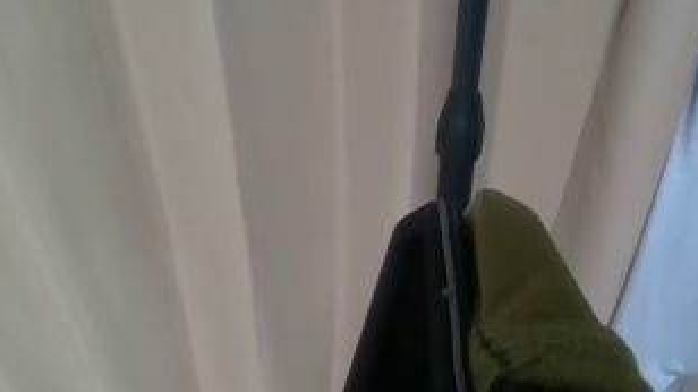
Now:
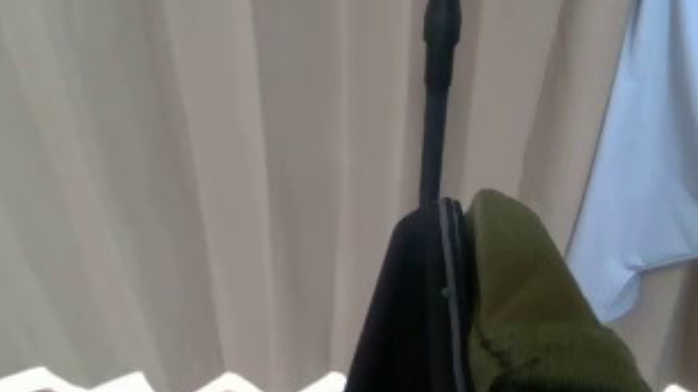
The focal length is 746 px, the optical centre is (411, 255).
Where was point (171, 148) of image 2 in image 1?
[141, 227]
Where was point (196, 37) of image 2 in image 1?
[164, 111]
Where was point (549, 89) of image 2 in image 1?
[582, 174]
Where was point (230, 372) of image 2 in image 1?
out of view
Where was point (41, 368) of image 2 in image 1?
out of view
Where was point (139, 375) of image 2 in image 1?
out of view
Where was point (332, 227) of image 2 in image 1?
[326, 313]
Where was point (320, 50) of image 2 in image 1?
[311, 129]
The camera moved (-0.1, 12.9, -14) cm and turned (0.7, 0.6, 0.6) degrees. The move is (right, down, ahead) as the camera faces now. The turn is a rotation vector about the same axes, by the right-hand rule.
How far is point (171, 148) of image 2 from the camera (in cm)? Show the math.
In image 1: (141, 227)
Lens distortion: small
Corrected for the turn = (141, 227) rotated by (-0.7, -0.6, -0.6) degrees = (132, 239)
Parallax in y = 239 − 148 = 91 px
Pixels from centre = 239 − 255 = -16 px
Depth = (focal length × move down − pixels from centre × move ahead) / parallax = (746 × 12.9 − (-16) × (-14)) / 91 = (9623.4 − 224) / 91 = 9399.4 / 91 = 103.3 cm
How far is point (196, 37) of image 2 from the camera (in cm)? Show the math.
In image 1: (164, 111)
Lens distortion: small
Corrected for the turn = (164, 111) rotated by (-0.7, -0.6, -0.6) degrees = (154, 123)
Parallax in y = 123 − 37 = 86 px
Pixels from centre = 123 − 255 = -132 px
Depth = (focal length × move down − pixels from centre × move ahead) / parallax = (746 × 12.9 − (-132) × (-14)) / 86 = (9623.4 − 1848) / 86 = 7775.4 / 86 = 90.4 cm
